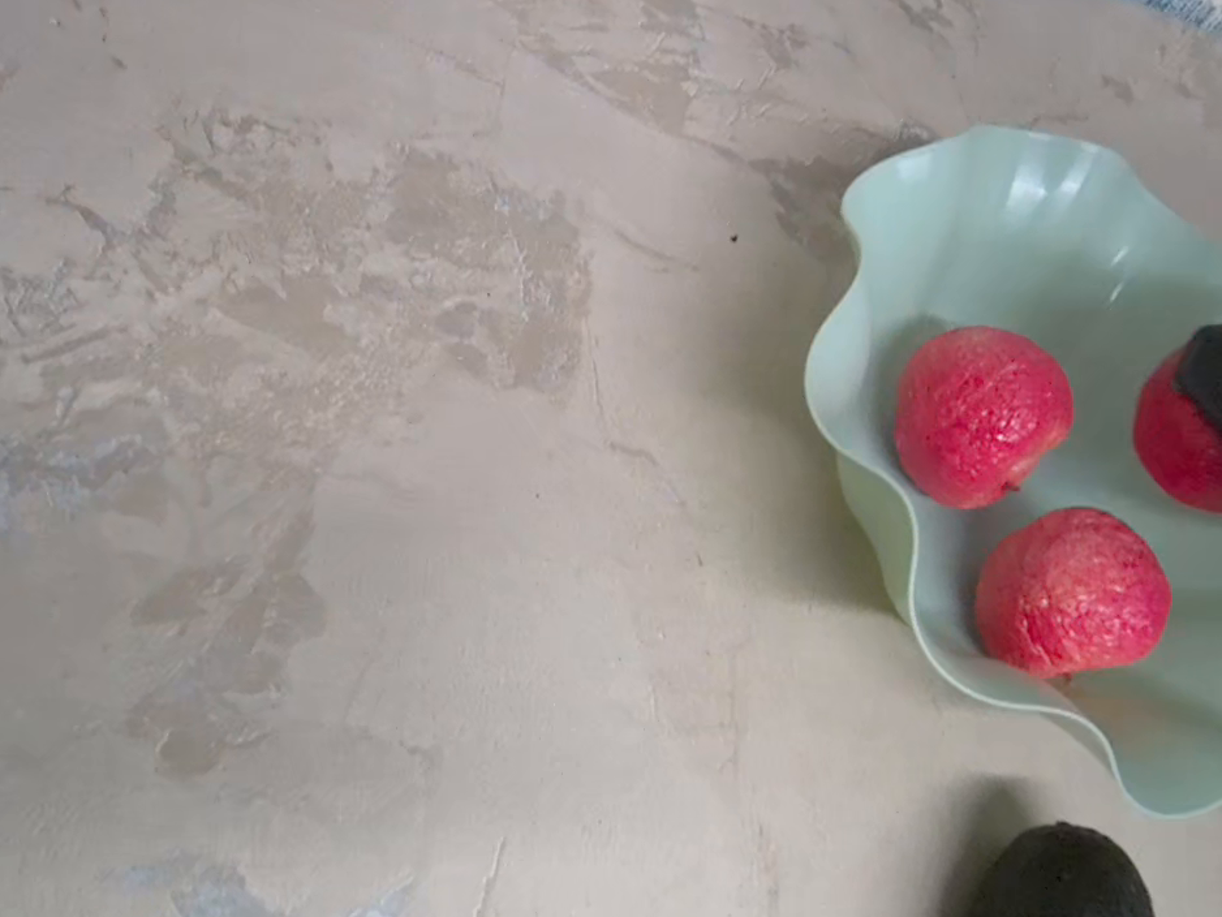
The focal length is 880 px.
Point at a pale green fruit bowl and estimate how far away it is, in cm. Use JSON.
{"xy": [1008, 228], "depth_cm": 33.2}
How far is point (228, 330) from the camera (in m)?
0.264
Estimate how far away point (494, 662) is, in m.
0.261
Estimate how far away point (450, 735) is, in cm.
25.0
